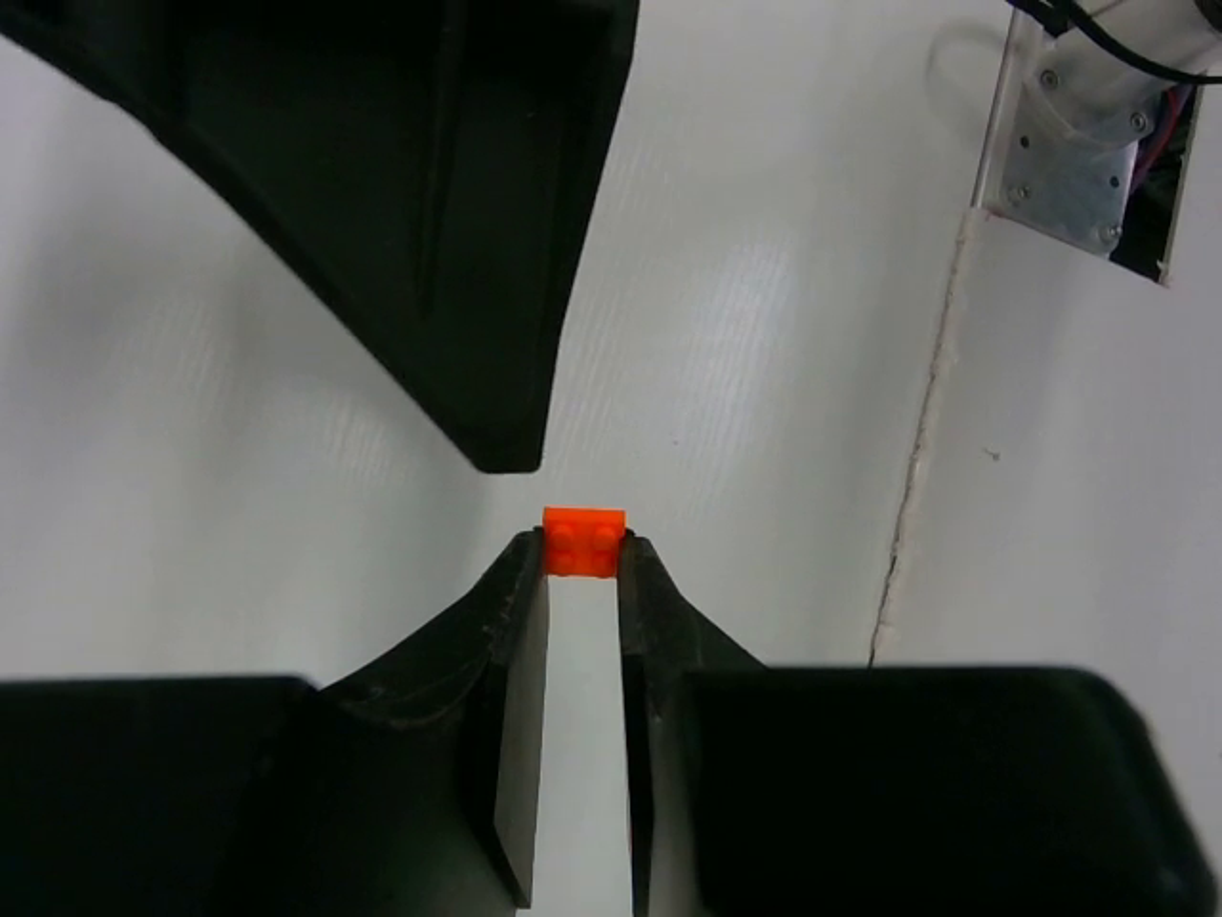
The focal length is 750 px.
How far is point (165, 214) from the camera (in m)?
0.29
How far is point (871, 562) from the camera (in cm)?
36.5
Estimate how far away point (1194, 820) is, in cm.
40.6
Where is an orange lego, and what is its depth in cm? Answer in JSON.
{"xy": [583, 539], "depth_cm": 14.3}
